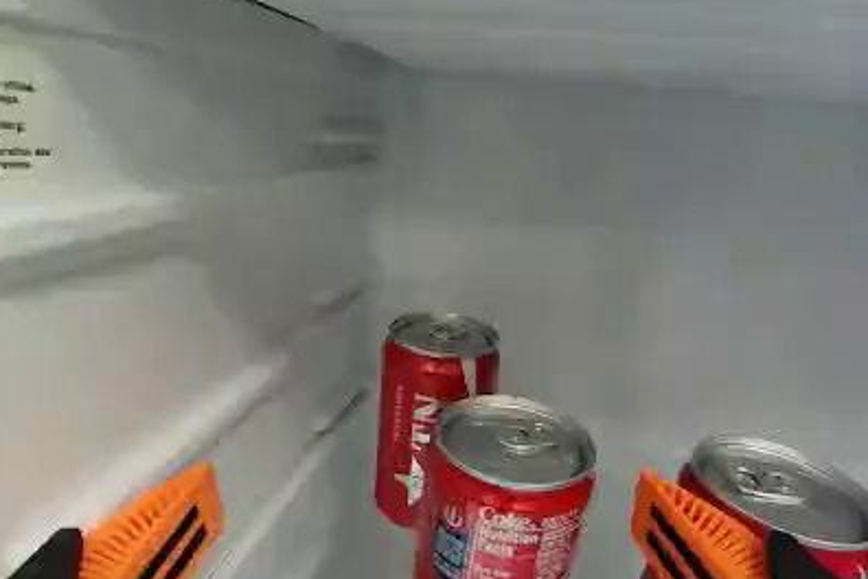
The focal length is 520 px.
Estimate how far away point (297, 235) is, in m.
0.26
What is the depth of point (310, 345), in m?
0.30
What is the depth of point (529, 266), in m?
0.36
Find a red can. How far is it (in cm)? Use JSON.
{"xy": [511, 461], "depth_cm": 16.4}
